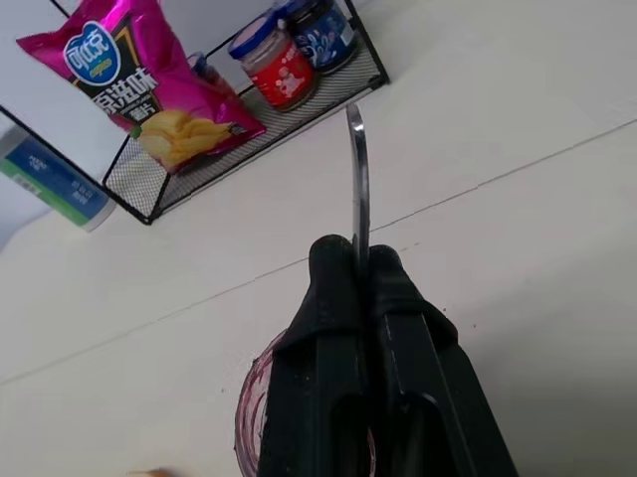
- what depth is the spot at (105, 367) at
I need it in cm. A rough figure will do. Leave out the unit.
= 30
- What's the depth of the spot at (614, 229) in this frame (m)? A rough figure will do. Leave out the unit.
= 0.16
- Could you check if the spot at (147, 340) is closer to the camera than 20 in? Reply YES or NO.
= YES
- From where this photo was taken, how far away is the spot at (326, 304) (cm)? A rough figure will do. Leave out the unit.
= 7
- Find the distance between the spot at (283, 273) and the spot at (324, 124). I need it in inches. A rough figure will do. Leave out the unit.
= 6
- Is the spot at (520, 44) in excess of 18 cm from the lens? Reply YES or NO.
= YES
